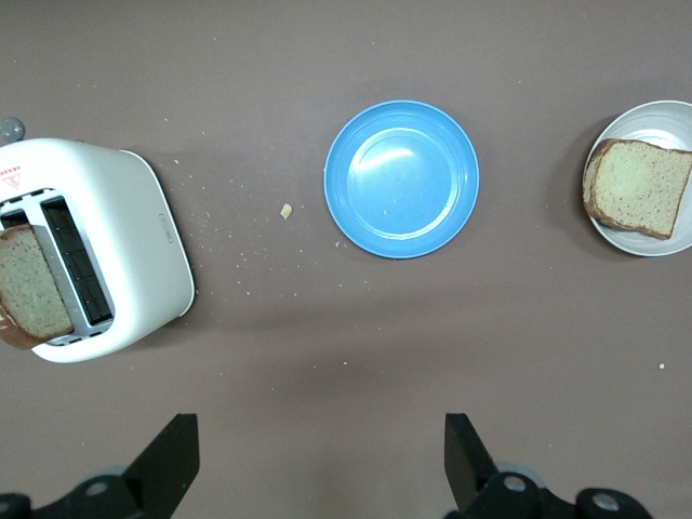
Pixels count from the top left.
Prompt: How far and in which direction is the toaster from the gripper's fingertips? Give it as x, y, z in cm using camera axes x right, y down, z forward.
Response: (-23.8, -12.4, 23.7)

